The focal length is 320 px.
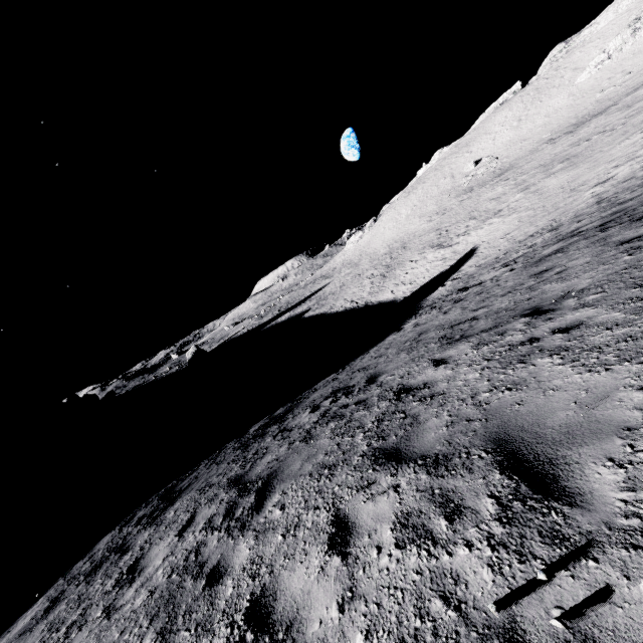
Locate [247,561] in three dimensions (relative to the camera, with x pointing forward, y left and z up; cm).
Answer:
(396, 91, -295)

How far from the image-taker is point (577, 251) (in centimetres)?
874

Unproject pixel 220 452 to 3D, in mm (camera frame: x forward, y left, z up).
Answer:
(10953, 3440, -4467)

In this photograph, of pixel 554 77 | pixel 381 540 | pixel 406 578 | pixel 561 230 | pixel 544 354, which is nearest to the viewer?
pixel 406 578

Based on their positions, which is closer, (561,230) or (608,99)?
(561,230)

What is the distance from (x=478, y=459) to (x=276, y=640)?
2373mm

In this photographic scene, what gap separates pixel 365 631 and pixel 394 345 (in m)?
11.3

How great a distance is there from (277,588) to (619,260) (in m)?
7.57

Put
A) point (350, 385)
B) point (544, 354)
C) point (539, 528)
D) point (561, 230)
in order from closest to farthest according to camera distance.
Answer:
1. point (539, 528)
2. point (544, 354)
3. point (350, 385)
4. point (561, 230)

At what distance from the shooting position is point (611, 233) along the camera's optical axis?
8.40 meters

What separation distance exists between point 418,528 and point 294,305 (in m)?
75.2

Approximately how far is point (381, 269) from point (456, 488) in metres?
48.6

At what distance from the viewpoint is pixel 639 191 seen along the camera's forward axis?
1138 cm

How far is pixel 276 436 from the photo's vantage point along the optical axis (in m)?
8.68

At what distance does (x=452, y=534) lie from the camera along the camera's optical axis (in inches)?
102

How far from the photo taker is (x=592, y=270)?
20.8 ft

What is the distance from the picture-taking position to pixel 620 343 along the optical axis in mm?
3557

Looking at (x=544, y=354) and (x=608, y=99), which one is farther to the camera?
(x=608, y=99)

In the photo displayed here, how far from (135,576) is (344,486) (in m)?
4.19

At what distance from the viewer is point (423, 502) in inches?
121

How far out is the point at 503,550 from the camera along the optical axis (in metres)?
2.24

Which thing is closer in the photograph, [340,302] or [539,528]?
[539,528]

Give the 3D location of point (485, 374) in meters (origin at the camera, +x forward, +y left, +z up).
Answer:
(4.83, -2.47, -0.79)
